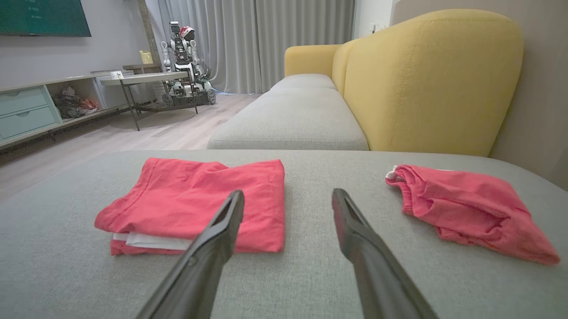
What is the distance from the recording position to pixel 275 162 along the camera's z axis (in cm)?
33.9

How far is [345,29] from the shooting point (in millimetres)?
3187

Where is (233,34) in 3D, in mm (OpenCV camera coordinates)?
(-799, -2273, 3423)

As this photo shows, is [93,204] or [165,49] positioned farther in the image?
[165,49]

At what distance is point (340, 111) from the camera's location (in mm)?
912

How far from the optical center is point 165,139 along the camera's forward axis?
5.837 feet

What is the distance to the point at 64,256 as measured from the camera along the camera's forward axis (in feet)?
0.855

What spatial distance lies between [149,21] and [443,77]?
3783mm

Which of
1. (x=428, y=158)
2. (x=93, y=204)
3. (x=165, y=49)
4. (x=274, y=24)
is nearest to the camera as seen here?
(x=93, y=204)

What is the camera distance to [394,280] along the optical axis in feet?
0.203

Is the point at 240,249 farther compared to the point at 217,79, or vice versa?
the point at 217,79

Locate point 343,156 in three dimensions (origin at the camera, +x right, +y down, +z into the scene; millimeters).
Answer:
(127, -46, 468)

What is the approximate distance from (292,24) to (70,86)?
9.544ft

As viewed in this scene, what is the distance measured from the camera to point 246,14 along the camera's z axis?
3.272 m

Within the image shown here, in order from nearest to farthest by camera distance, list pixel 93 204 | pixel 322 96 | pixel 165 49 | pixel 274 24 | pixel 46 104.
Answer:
pixel 93 204, pixel 322 96, pixel 46 104, pixel 165 49, pixel 274 24

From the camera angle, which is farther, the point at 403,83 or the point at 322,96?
the point at 322,96

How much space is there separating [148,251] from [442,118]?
68.2cm

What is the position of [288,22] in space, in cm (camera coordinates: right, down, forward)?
(6.8, -233.8, 325.5)

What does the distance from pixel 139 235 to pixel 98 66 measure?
3.208 meters

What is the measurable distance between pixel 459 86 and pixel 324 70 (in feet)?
7.797

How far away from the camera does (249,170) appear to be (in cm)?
30.5

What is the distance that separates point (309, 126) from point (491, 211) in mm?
569

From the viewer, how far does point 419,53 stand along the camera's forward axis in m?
0.510
